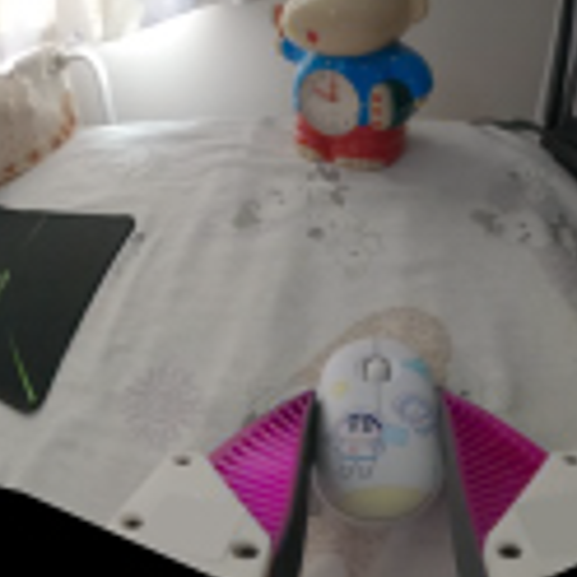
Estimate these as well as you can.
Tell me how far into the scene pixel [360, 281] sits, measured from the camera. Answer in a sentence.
Looking through the camera, pixel [360, 281] is about 10.9 inches away.
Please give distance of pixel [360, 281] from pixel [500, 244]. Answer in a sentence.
Between pixel [360, 281] and pixel [500, 244], the distance is 4.7 inches.
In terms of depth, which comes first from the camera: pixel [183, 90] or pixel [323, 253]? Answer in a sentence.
From the camera's viewpoint, the closer of pixel [183, 90] and pixel [323, 253] is pixel [323, 253].
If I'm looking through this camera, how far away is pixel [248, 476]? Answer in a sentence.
By my estimate, pixel [248, 476] is 4.0 inches from the camera.
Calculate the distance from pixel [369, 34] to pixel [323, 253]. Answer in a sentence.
As the crow flies, pixel [369, 34] to pixel [323, 253] is 7.1 inches.
